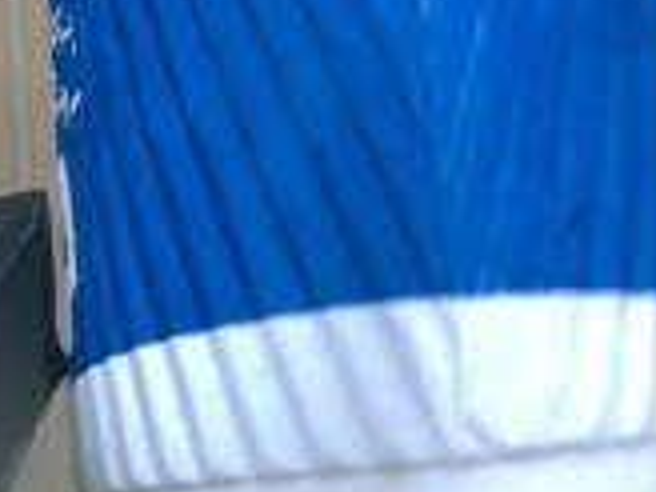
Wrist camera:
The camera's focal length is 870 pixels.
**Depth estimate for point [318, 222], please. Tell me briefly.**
Approximately 6.2 cm.

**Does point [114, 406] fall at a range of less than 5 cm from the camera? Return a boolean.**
false

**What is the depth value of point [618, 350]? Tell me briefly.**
Close to 6.3 cm.

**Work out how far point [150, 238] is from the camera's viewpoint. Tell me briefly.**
6.7 cm or so.

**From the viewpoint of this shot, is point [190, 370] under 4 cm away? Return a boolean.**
false

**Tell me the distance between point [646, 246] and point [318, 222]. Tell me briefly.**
Best guess: 2.5 cm.

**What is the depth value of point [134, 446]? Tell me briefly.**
6.6 cm.

